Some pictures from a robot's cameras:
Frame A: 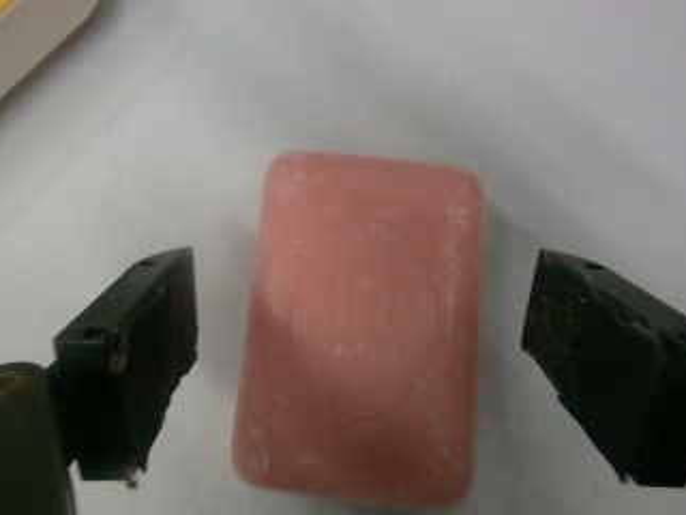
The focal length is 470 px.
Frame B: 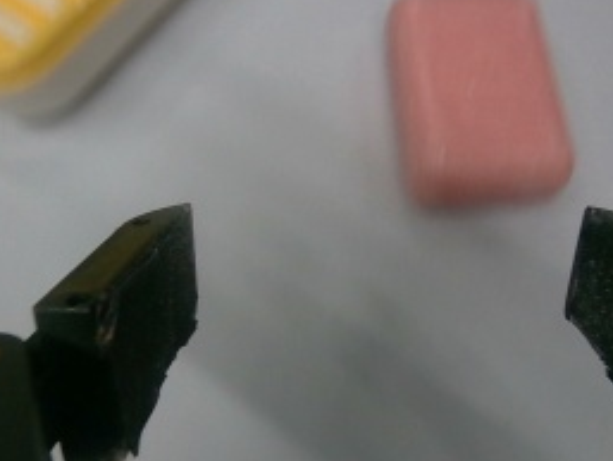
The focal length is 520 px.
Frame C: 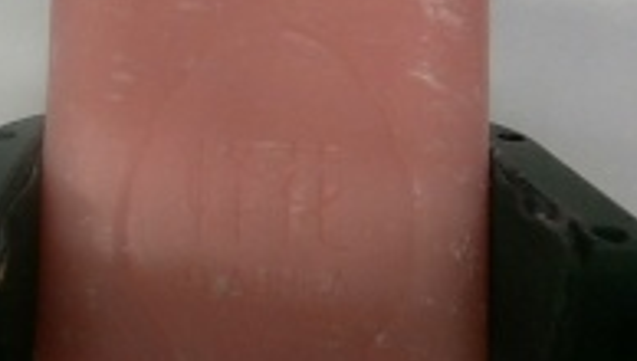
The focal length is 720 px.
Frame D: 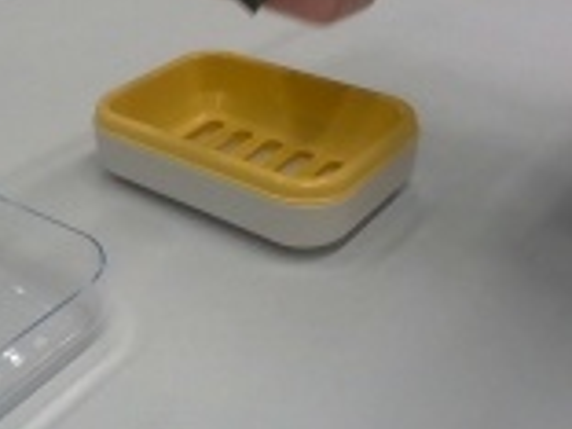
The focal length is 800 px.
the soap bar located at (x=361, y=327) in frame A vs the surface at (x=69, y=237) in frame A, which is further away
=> the surface at (x=69, y=237) in frame A
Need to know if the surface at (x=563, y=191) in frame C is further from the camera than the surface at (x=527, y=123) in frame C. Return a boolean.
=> false
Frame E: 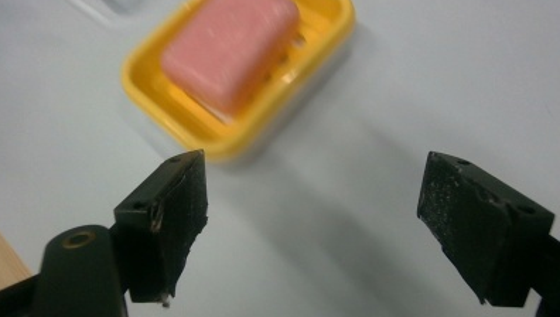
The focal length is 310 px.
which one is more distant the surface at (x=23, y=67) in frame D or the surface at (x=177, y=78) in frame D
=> the surface at (x=23, y=67) in frame D
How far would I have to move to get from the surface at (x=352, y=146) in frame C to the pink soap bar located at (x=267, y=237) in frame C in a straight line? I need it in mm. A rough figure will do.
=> ~12mm
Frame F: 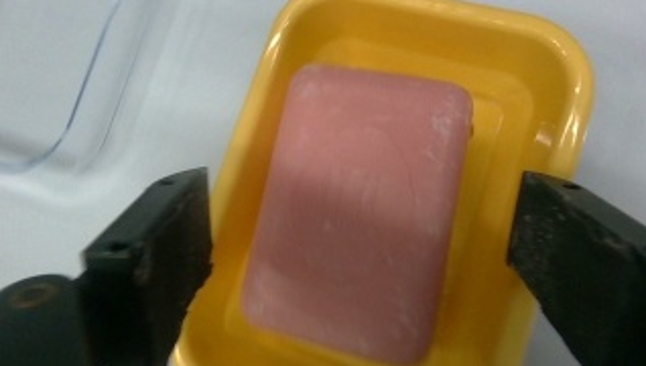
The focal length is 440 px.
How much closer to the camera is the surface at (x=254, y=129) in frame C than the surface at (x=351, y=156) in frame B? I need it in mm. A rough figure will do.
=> 121mm
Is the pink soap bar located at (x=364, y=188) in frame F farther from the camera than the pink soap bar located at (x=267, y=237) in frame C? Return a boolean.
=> true
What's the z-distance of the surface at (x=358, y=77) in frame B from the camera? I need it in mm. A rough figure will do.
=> ~200mm
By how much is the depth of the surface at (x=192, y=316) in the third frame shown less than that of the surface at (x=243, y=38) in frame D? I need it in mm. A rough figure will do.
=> 452mm
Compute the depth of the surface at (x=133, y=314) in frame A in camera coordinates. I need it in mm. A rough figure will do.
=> ~70mm
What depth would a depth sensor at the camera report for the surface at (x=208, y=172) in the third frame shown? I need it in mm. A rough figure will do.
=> ~68mm
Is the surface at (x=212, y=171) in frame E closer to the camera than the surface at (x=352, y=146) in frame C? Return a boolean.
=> false
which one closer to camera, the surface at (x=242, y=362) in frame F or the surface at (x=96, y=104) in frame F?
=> the surface at (x=242, y=362) in frame F
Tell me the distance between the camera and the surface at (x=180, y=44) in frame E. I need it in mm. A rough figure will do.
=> ~174mm
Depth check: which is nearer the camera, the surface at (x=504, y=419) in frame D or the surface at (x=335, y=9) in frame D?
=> the surface at (x=504, y=419) in frame D
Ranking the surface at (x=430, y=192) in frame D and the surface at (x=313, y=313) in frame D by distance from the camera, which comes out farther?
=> the surface at (x=430, y=192) in frame D
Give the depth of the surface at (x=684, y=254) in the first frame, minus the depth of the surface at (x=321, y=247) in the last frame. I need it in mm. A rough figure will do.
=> 24mm
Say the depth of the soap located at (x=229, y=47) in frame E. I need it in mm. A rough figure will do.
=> ~168mm
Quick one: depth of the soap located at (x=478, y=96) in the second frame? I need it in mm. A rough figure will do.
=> ~163mm
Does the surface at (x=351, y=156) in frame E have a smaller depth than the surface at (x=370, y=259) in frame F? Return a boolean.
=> false
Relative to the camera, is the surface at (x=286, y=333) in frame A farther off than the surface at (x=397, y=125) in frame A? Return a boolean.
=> false
